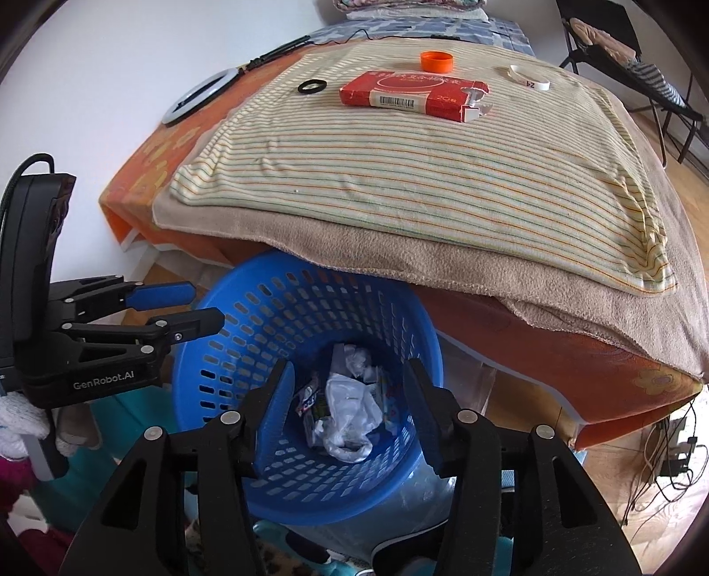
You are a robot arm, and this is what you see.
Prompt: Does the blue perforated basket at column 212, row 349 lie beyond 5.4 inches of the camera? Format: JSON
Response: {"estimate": true}

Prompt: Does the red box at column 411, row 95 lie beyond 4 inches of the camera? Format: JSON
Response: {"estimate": true}

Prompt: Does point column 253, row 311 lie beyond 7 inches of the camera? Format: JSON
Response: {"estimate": true}

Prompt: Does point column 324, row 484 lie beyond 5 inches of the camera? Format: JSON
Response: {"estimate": true}

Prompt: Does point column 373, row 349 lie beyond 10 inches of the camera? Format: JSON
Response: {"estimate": true}

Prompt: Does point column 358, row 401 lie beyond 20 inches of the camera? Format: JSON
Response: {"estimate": false}

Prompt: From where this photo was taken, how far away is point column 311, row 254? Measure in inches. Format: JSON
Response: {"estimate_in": 7.4}

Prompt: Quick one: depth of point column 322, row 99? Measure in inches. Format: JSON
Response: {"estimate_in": 10.7}

